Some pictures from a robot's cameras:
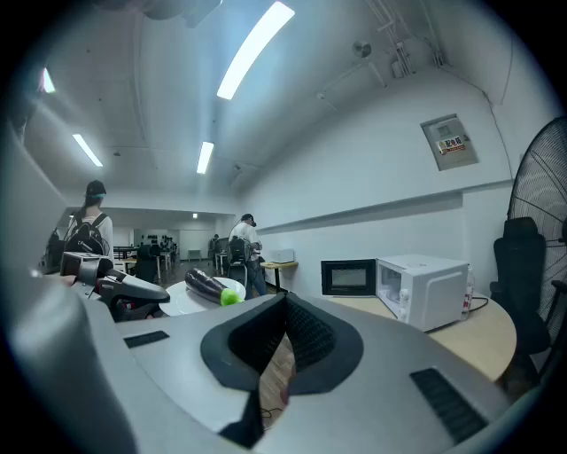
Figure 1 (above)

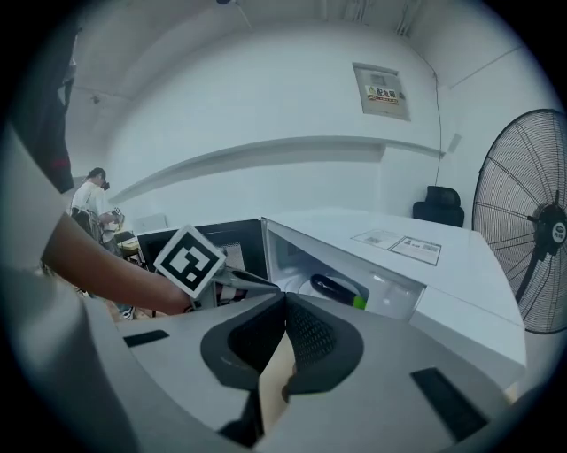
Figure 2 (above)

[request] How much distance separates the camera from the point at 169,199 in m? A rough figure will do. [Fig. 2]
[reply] 1.4
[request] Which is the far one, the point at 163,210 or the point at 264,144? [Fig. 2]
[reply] point at 163,210
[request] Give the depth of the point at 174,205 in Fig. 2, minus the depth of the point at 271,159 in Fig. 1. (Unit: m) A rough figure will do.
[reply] -1.7
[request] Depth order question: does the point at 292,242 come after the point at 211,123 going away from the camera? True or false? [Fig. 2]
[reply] false
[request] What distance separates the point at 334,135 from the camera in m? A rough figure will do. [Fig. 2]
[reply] 0.8
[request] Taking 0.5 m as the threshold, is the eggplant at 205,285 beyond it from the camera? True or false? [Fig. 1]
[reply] false
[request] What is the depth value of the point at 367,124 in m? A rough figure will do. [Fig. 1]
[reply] 1.3
